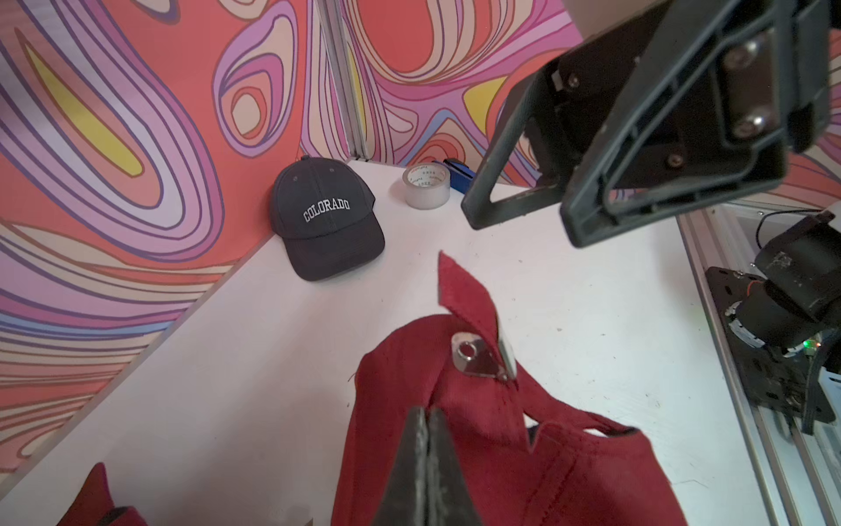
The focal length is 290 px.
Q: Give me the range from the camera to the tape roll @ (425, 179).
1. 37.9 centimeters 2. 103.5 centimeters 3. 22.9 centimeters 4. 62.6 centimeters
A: 4
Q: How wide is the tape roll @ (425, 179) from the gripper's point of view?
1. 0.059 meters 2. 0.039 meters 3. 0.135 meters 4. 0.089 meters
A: 4
